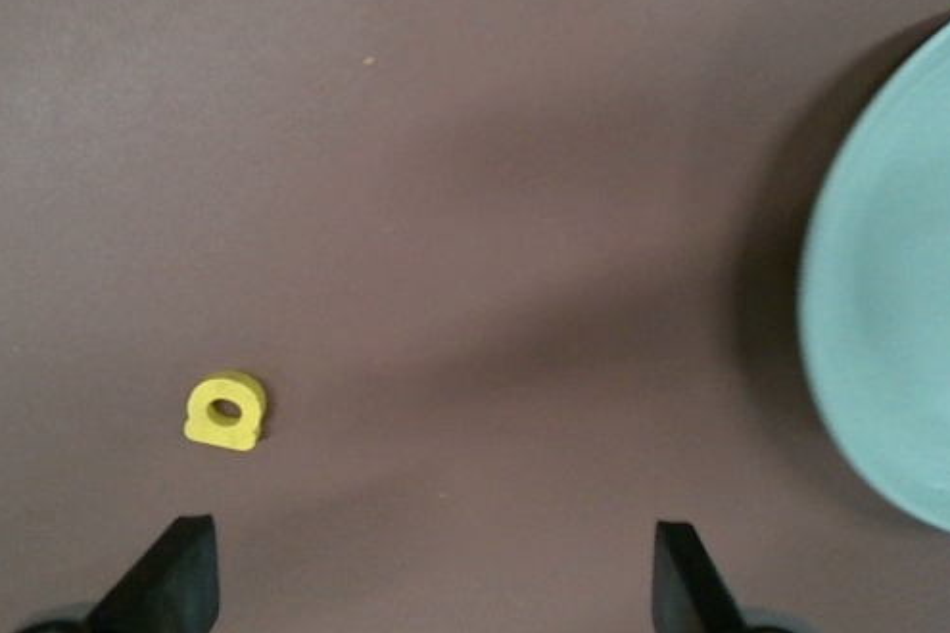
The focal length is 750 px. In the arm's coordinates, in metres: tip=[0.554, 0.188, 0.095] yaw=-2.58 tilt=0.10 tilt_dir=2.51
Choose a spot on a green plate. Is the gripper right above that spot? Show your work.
Green plate: pixel (908, 382)
Going straight down, the gripper lands at: (446, 381)
Offset right in the picture ≈ 0.165 m
Offset up in the picture ≈ -0.003 m
Picture right, in the arm's axes = (cos(yaw), sin(yaw)) = (cos(-2.58), sin(-2.58)) = (-0.846, -0.533)
Picture up, in the arm's axes = (-sin(yaw), cos(yaw)) = (0.533, -0.846)
Move = offset right * picture right + offset up * picture up = 0.165 * (-0.846, -0.533) + (-0.003) * (0.533, -0.846) = (-0.141, -0.085) m
Goal = tip + move = (0.554, 0.188) + (-0.141, -0.085) = (0.413, 0.103) m
Length of the move = sqrt((-0.141)^2 + (-0.085)^2) = 0.165 m
Lined up (within 0.02 m)? 0.165 >= 0.02, so no
